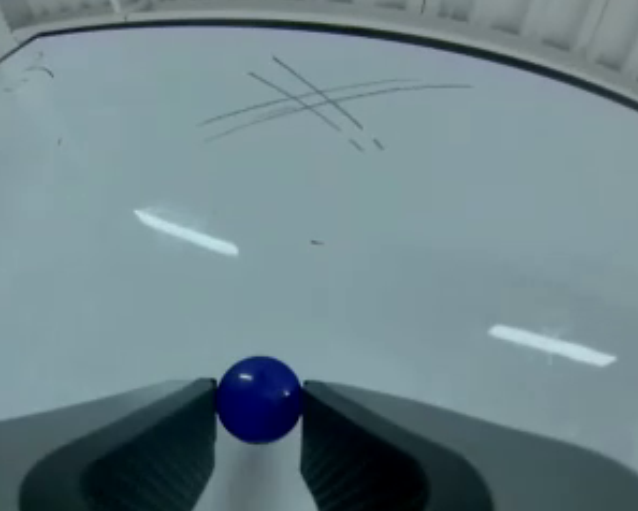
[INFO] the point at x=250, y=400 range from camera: 10.5 centimeters
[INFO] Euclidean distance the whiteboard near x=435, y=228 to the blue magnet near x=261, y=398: 12.3 centimeters
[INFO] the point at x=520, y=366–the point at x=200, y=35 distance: 43.0 centimeters
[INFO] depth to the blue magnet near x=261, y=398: 10.5 centimeters
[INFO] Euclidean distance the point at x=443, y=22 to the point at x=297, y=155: 152.3 centimeters
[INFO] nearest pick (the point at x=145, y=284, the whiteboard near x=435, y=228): the point at x=145, y=284
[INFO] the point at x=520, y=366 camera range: 13.6 centimeters
